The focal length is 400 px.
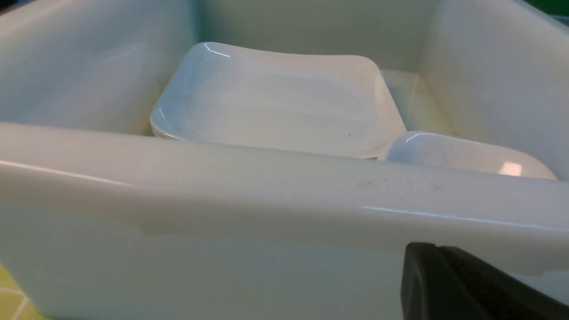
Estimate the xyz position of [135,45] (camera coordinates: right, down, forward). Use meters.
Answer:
(-0.143, -0.114, 0.382)

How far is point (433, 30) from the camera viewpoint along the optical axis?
1.711 feet

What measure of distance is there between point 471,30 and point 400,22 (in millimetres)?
126

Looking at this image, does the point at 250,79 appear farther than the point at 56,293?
Yes

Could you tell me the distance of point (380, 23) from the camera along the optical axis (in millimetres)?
538

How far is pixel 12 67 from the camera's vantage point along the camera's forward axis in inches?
9.24

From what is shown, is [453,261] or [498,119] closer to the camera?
[453,261]

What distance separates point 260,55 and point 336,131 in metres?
0.164

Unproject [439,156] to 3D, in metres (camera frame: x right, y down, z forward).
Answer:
(0.118, -0.007, 0.311)

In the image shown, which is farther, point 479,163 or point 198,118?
point 198,118

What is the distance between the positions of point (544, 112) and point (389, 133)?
0.124 metres

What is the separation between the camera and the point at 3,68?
22.8 centimetres

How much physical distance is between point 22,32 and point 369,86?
331 millimetres

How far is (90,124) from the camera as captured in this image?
320 millimetres

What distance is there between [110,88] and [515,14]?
36.4cm

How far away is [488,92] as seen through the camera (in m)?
0.385

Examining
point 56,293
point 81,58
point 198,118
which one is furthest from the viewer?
point 198,118

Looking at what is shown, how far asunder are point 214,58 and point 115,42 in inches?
5.70

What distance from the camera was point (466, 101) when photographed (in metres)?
0.425

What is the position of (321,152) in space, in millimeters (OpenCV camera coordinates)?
(32, -12, 372)

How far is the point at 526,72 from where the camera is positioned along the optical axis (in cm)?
33.5

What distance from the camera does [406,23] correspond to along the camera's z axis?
537mm

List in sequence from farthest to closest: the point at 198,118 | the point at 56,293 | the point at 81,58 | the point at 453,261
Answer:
the point at 198,118
the point at 81,58
the point at 56,293
the point at 453,261
